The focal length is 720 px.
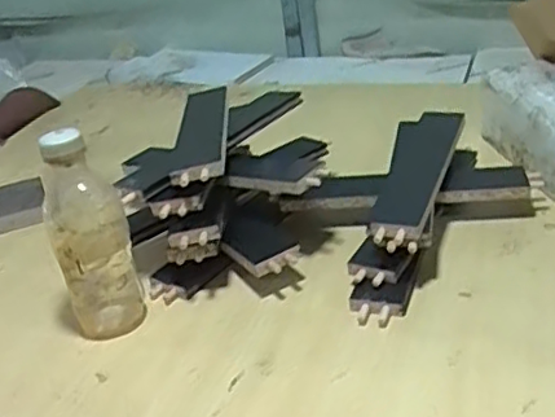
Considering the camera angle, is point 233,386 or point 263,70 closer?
point 233,386

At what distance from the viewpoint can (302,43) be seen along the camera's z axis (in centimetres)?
152.2

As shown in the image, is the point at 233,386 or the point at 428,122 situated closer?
the point at 233,386

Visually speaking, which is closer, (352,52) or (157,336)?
(157,336)

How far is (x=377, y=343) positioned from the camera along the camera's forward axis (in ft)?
2.242

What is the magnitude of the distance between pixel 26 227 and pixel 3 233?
3.3 centimetres

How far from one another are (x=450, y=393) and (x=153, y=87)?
3.351 feet

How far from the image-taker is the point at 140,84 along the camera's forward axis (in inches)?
57.77

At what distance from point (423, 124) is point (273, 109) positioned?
196 millimetres

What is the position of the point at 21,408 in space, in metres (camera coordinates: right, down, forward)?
(-0.234, 0.183, 0.668)

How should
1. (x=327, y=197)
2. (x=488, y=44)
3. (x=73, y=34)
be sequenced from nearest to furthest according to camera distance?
(x=327, y=197), (x=488, y=44), (x=73, y=34)

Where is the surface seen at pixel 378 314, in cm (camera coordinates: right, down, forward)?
(10.0, 10.4, 71.2)

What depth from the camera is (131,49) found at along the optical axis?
5.582 feet

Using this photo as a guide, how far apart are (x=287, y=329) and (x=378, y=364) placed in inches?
4.08

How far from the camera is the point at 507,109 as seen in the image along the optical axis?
3.048 ft

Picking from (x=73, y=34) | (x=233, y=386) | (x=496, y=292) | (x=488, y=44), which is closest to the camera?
(x=233, y=386)

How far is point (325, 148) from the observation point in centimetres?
94.4

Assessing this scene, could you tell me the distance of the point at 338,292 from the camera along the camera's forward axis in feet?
2.444

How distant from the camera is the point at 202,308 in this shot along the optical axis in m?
0.773

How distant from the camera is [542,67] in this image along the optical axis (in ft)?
3.177

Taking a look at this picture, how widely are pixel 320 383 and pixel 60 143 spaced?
0.323 metres

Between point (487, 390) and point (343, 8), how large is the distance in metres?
1.156

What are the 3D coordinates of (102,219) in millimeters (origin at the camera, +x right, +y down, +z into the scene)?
(-173, 11, 723)
